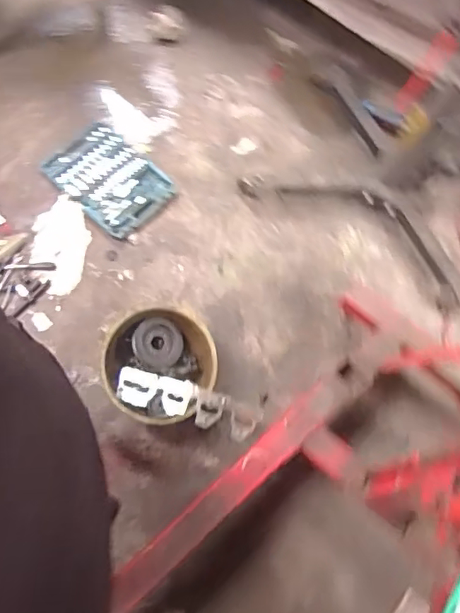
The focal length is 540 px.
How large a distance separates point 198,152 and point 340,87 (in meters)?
0.59

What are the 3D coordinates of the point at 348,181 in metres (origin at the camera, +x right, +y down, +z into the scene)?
(0.390, -0.419, 1.766)

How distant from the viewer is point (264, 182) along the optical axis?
1681 millimetres

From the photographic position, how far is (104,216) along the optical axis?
167.0 centimetres

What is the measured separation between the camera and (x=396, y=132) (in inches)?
73.29

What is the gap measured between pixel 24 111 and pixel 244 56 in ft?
2.81

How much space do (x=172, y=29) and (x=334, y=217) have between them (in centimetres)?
96.0

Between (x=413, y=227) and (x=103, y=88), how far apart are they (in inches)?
46.54

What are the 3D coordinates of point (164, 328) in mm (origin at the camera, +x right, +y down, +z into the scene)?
(-189, 57, 1541)

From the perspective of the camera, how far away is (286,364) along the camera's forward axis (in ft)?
5.39

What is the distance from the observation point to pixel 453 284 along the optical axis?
1.68 meters

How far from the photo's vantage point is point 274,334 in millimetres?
1692

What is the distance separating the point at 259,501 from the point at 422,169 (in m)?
1.16

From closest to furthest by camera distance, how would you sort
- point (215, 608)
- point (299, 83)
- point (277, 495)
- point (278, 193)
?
point (215, 608) < point (277, 495) < point (278, 193) < point (299, 83)

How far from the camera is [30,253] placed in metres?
1.61

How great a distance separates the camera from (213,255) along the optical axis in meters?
1.70

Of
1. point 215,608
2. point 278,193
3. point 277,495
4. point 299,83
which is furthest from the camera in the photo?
point 299,83

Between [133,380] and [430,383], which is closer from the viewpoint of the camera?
[133,380]

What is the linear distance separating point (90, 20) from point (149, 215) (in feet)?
2.81

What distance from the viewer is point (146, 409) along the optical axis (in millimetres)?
1445

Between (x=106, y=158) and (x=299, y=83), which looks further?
(x=299, y=83)

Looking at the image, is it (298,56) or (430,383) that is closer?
(430,383)

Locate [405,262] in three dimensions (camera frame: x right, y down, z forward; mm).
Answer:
(556, -151, 1760)
